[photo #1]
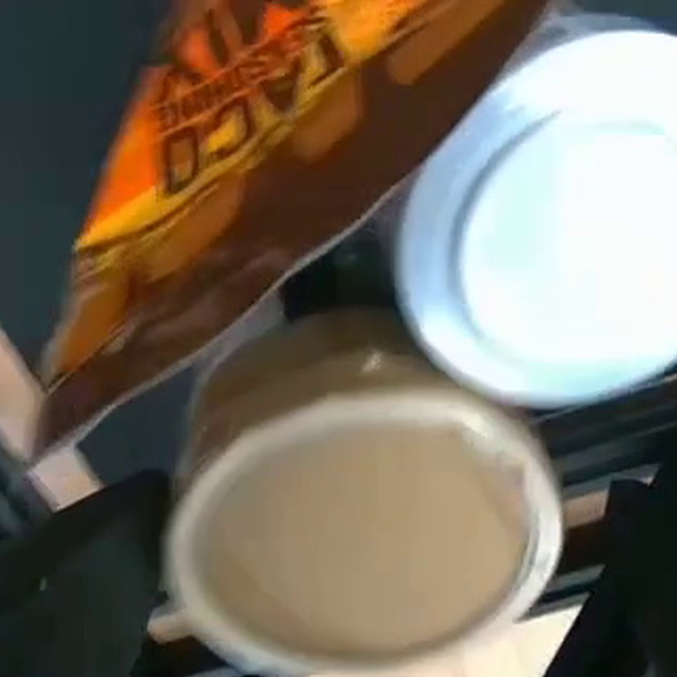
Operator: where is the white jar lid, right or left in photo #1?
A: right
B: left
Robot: A
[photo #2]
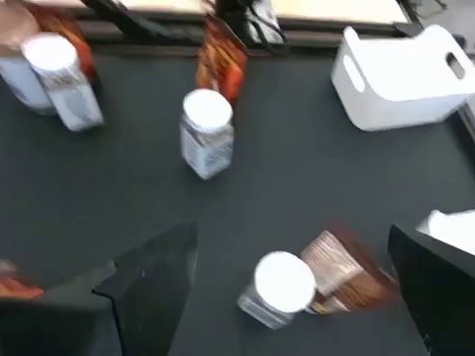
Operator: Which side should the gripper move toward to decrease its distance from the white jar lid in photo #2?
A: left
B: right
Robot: A
